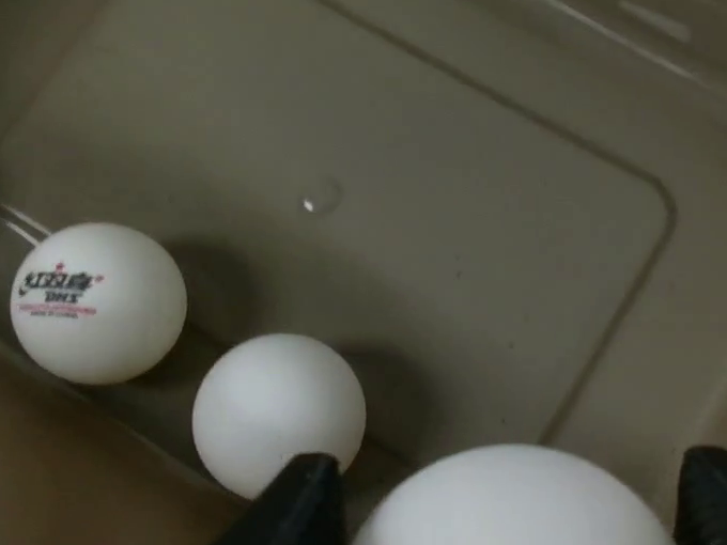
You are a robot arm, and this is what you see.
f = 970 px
**Question:** What depth does the camera see point (60, 454) at?
**Answer:** 23.8 centimetres

**Question:** What depth does the camera see point (310, 356) at?
**Answer:** 23.0 centimetres

**Question:** How far from the camera would you say point (506, 145) is?
**Answer:** 26.6 centimetres

**Question:** i need the depth for point (396, 426)
**Answer:** 25.2 centimetres

**Question:** Determine the distance from point (506, 145) to point (469, 126).
**Answer:** 1.2 centimetres

**Question:** What's the depth of point (132, 186) in this frame?
**Answer:** 28.0 centimetres

**Question:** Say the depth of point (68, 158).
**Answer:** 28.5 centimetres

**Question:** Please tell me the depth of point (469, 126) as seen from the camera.
**Answer:** 26.9 centimetres

